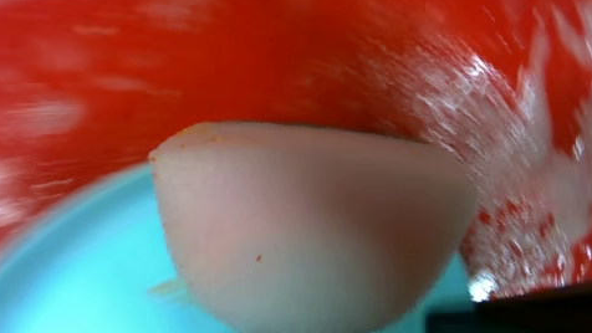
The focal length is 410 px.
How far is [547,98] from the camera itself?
0.623 ft

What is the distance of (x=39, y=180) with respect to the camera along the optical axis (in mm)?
129

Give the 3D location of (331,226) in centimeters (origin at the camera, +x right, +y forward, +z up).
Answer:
(0.6, 7.2, -1.1)

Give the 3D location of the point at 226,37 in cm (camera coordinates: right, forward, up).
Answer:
(-2.4, 14.3, 4.5)

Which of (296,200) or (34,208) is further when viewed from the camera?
(34,208)

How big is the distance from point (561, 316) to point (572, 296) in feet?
0.042

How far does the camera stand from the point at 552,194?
19.6 centimetres

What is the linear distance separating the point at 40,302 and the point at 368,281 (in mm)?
113

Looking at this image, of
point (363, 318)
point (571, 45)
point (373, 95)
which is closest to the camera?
point (363, 318)

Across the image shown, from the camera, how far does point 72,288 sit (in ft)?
0.426

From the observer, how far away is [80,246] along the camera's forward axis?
0.429 feet

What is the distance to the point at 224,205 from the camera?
2.99 inches

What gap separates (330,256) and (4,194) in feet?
0.367

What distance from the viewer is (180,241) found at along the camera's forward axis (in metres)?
0.078

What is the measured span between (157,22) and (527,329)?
15.7 cm

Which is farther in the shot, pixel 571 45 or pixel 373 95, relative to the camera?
pixel 571 45

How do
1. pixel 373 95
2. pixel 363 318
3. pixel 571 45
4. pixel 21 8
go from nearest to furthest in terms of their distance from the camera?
pixel 363 318 → pixel 21 8 → pixel 373 95 → pixel 571 45

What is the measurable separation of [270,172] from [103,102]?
0.084 meters

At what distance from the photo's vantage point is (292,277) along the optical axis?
0.070 metres

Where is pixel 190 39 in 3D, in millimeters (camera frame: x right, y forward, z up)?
(-36, 140, 43)

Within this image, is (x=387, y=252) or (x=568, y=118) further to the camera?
(x=568, y=118)

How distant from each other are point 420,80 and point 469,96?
1.02 inches

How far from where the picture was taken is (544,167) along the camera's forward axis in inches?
7.60
